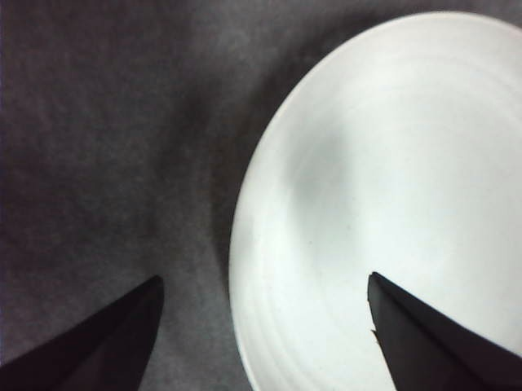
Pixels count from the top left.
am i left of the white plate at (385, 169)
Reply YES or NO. YES.
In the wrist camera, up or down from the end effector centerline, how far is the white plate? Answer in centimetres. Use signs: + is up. 2.3
